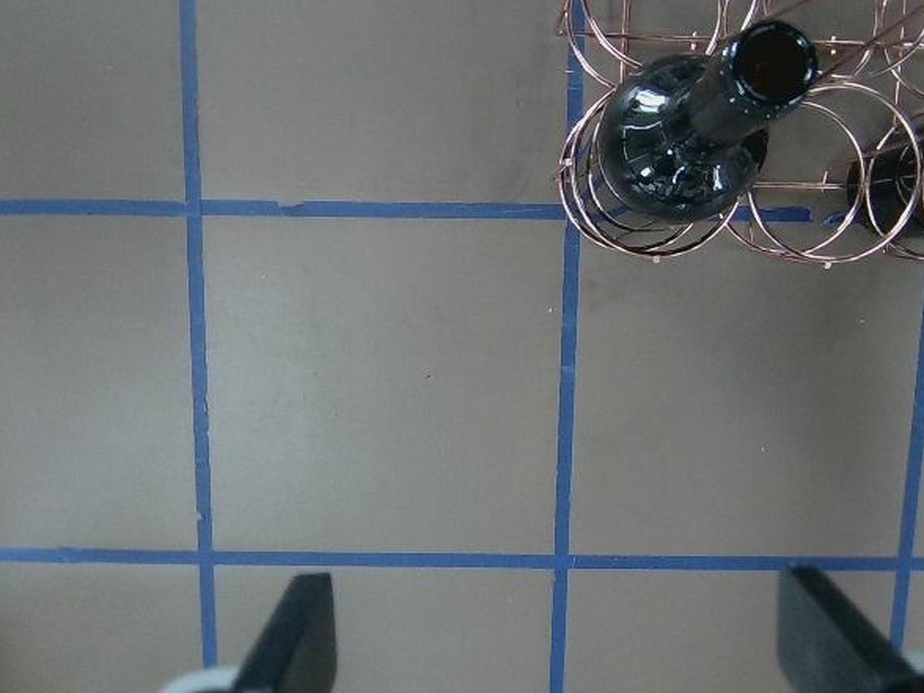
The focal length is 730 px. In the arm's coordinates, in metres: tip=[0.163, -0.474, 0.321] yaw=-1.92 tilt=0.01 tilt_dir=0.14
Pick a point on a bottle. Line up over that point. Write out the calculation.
Bottle: at (684, 135)
Spot straight below the gripper: (519, 363)
Gap right in the picture ≈ 0.060 m
Gap up in the picture ≈ 0.116 m
Picture right, in the arm's axes = (cos(yaw), sin(yaw)) = (cos(-1.92), sin(-1.92)) = (-0.342, -0.940)
Picture up, in the arm's axes = (-sin(yaw), cos(yaw)) = (0.940, -0.342)
Move = gap right · picture right + gap up · picture up = 0.060 · (-0.342, -0.940) + 0.116 · (0.940, -0.342) = (0.089, -0.096) m
Goal = tip + move = (0.163, -0.474) + (0.089, -0.096) = (0.252, -0.570) m
Length of the move = √(0.089² + (-0.096)²) = 0.131 m
Lined up before moving (within 0.02 m)? 0.131 ≥ 0.02, so no
